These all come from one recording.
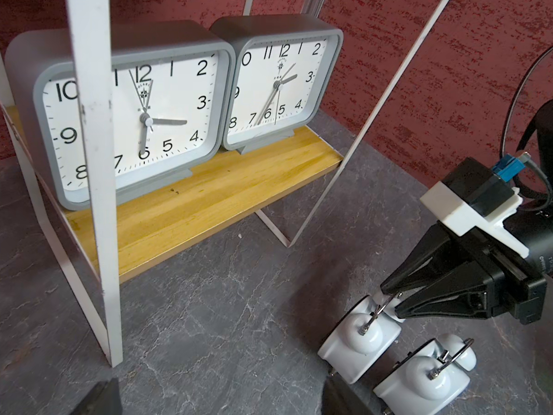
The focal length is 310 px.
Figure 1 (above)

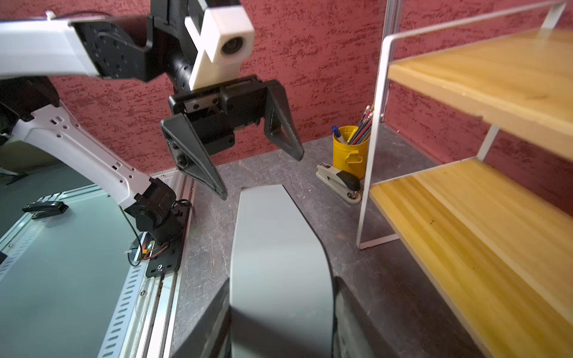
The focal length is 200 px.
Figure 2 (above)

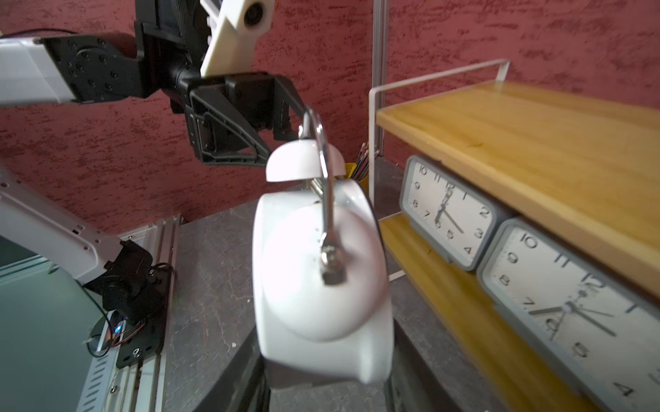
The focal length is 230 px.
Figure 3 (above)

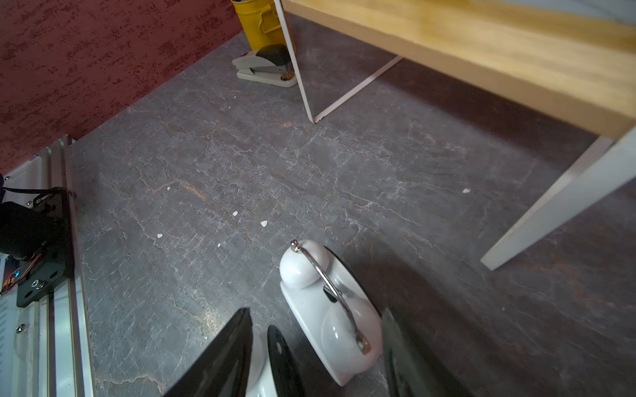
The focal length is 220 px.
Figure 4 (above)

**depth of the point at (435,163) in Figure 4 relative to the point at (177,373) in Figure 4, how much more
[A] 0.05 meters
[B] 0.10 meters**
A

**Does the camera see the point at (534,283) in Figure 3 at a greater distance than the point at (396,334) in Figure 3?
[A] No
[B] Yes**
B

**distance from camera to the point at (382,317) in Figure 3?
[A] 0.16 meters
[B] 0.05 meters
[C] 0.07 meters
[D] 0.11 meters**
C

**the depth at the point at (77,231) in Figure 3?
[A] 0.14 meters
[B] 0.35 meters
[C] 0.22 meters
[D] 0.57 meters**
B

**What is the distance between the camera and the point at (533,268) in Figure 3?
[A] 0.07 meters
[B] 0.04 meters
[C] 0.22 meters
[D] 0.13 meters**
C

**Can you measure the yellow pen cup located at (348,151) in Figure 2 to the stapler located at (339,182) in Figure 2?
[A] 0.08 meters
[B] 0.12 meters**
A

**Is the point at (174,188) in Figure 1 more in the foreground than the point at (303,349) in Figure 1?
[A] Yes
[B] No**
A

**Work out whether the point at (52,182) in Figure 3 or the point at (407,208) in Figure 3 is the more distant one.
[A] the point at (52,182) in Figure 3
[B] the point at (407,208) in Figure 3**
A

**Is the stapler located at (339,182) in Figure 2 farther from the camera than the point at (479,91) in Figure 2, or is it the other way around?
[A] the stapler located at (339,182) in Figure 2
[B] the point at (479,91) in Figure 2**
A

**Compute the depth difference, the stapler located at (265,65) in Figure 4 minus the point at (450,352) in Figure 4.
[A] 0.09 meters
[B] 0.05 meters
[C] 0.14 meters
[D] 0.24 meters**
D

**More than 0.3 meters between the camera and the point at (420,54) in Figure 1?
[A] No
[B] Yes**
B

